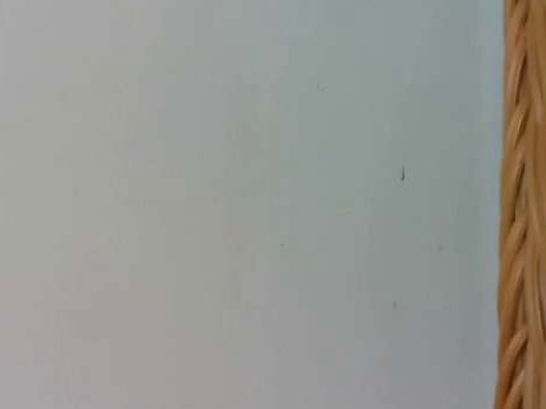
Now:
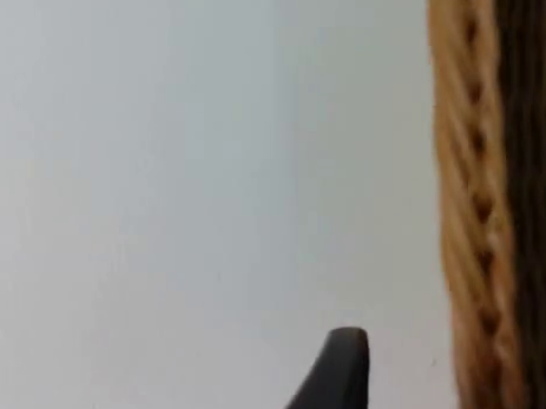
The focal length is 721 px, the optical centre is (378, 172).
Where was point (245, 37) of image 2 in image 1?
out of view
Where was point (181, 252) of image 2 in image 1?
out of view
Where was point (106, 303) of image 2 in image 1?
out of view
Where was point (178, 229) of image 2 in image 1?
out of view
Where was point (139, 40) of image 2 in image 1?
out of view
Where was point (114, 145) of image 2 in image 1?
out of view
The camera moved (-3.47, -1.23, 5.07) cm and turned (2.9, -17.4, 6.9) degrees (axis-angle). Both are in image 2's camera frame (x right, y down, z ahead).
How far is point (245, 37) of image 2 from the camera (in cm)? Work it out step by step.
Same point in image 1: out of view, so can't triangulate
Depth ≈ 23.7 cm
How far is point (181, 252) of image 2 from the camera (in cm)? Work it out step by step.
Same point in image 1: out of view, so can't triangulate
Depth ≈ 21.8 cm
